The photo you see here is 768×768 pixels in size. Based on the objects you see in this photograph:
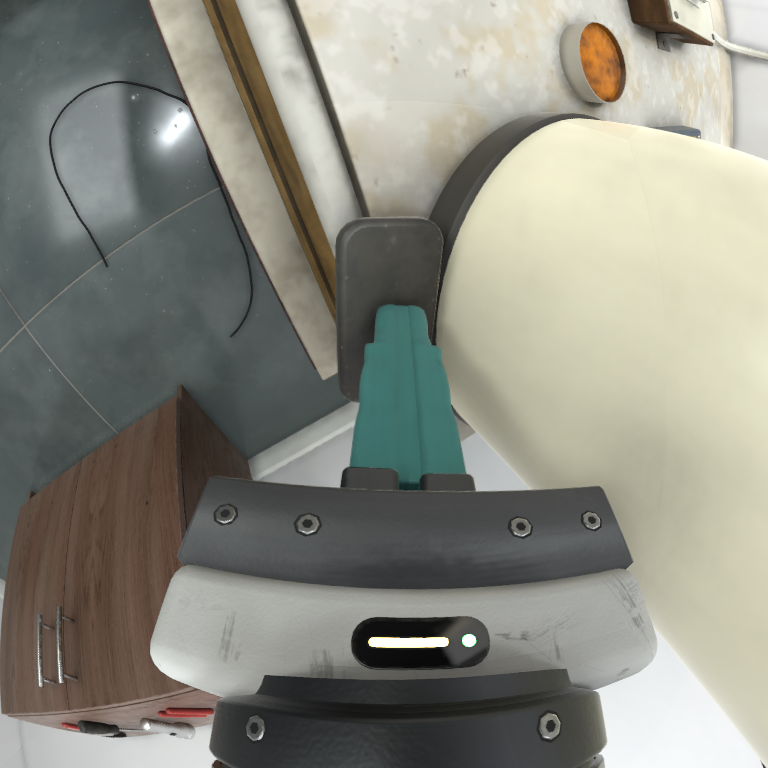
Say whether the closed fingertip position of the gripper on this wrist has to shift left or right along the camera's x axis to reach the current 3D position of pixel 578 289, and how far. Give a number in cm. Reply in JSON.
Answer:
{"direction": "right", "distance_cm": 5.9}

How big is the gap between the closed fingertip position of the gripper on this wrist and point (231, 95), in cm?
22.5

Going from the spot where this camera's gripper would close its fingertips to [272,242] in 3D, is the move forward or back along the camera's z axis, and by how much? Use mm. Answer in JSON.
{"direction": "forward", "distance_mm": 111}

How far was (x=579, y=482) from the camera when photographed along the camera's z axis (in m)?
0.120

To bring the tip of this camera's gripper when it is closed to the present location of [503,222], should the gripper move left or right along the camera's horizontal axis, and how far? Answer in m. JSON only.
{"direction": "right", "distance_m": 0.043}

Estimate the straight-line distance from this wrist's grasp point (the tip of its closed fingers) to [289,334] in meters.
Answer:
0.898

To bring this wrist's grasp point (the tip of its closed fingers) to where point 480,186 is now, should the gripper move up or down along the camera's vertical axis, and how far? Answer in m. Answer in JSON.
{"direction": "up", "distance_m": 0.065}

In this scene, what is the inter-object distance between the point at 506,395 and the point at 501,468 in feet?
2.813

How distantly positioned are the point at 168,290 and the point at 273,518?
3.046 feet

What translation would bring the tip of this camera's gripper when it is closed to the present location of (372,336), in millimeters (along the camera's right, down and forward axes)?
(-13, 6, 4)

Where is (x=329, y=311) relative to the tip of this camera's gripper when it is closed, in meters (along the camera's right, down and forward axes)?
(-0.060, -0.041, 0.174)

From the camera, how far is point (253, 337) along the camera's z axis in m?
0.963

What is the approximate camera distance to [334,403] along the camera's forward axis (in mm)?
1229

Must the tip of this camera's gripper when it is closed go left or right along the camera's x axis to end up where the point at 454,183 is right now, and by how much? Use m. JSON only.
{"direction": "right", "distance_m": 0.028}

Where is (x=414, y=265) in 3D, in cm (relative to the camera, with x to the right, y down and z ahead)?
(1.4, -5.3, 15.6)

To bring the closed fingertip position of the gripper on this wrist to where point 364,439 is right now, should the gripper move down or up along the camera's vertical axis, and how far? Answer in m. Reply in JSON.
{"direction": "down", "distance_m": 0.043}

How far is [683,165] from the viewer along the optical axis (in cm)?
8.2

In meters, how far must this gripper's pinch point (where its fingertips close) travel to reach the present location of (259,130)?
0.204

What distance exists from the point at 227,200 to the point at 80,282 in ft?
1.405

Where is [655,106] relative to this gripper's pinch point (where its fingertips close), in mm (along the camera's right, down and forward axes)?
(239, -223, 25)
